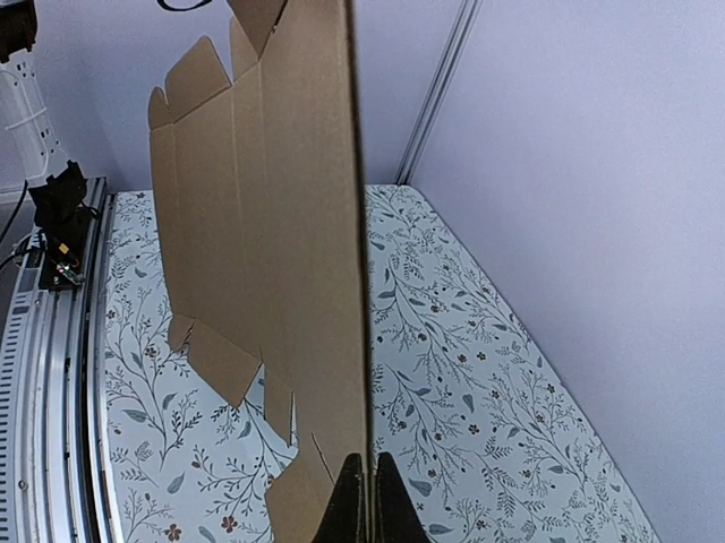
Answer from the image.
point <630, 465> depth ... 48.3 cm
camera depth of point <624, 43> ... 43.8 cm
point <384, 277>/point <630, 196> closer to camera ... Point <630, 196>
